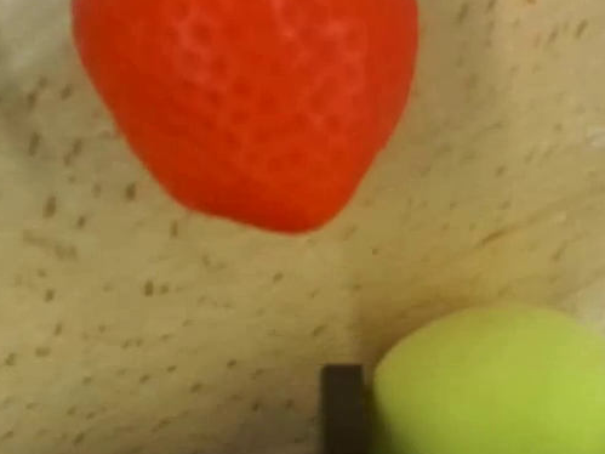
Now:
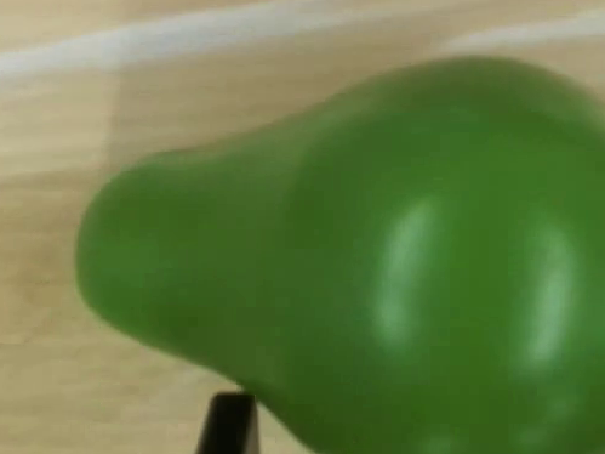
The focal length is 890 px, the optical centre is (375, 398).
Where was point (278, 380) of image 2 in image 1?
moved
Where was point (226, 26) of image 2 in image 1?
out of view
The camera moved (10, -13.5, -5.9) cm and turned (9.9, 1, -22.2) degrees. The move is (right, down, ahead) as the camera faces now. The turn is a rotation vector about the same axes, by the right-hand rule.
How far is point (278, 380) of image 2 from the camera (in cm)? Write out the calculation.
In image 1: it moved, so can't triangulate
Depth ≈ 13.4 cm
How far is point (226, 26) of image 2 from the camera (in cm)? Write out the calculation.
In image 1: out of view, so can't triangulate
Depth ≈ 15.7 cm
